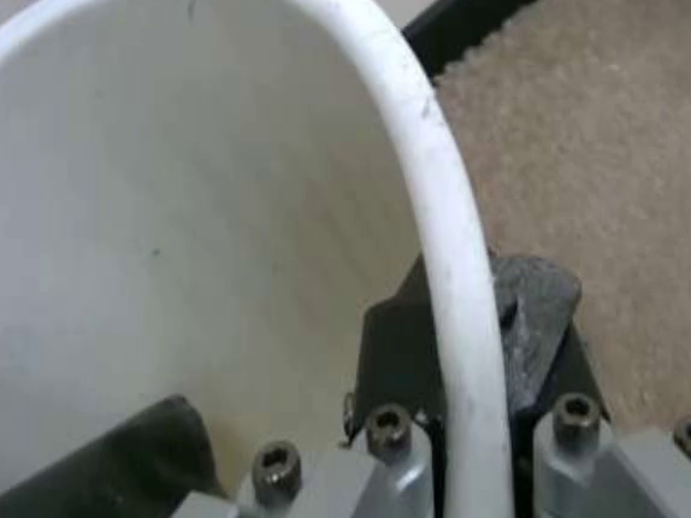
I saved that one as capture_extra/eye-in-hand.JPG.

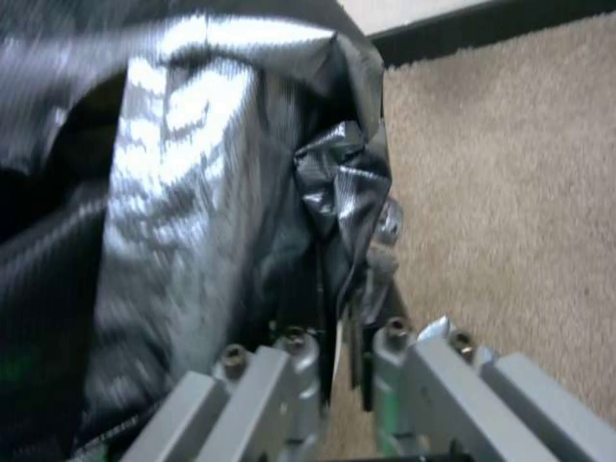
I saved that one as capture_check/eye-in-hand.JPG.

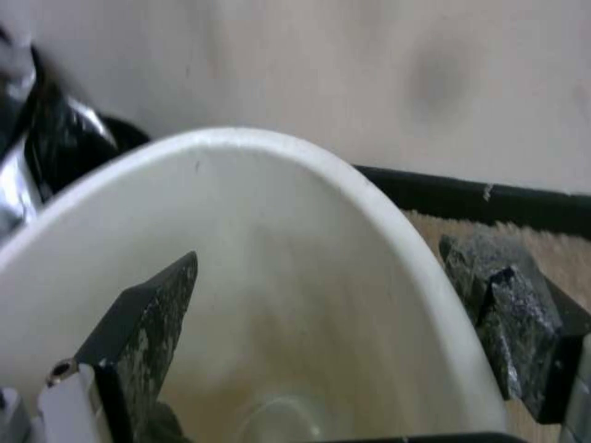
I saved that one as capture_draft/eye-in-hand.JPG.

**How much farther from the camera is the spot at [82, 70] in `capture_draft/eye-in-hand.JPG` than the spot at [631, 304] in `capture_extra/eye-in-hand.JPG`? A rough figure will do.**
0.19 m

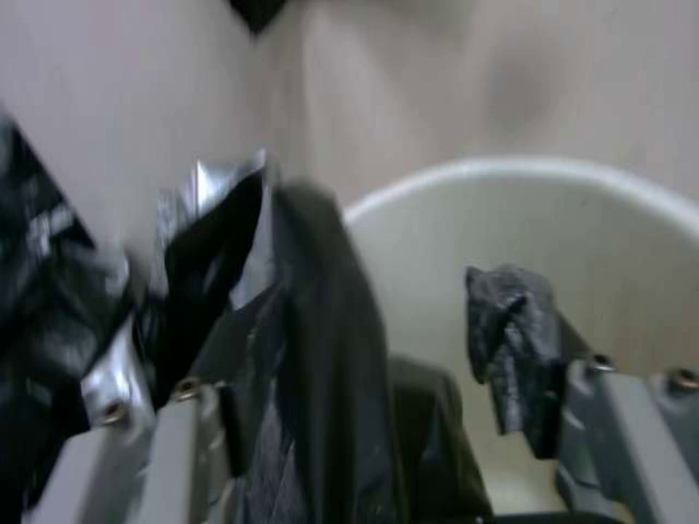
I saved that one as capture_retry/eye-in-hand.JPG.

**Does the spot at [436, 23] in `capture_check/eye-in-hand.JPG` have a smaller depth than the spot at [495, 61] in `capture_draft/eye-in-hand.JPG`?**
No

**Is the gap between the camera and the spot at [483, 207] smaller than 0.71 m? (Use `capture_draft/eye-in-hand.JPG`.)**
Yes

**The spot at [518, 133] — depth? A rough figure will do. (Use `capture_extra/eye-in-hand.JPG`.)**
0.42 m

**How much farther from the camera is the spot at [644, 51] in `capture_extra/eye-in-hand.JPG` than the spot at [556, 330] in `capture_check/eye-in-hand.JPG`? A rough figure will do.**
0.12 m

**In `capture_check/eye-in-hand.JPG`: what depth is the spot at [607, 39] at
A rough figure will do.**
0.43 m

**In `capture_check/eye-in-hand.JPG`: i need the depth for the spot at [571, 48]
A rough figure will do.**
0.44 m

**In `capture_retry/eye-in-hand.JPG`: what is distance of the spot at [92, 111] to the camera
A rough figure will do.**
0.51 m

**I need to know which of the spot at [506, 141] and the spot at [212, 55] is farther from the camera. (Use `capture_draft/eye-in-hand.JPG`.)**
The spot at [212, 55]

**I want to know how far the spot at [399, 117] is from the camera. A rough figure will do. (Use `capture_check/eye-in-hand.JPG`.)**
0.44 m

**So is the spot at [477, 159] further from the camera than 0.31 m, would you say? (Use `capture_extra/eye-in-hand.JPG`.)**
Yes

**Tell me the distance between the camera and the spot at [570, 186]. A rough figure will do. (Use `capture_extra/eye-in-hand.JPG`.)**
0.39 m

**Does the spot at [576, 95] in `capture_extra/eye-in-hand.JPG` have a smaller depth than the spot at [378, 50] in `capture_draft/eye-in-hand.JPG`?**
No

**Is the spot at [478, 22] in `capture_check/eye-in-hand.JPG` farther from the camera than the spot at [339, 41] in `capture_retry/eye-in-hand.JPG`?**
Yes

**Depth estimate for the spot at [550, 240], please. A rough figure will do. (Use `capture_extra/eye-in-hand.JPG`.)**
0.38 m

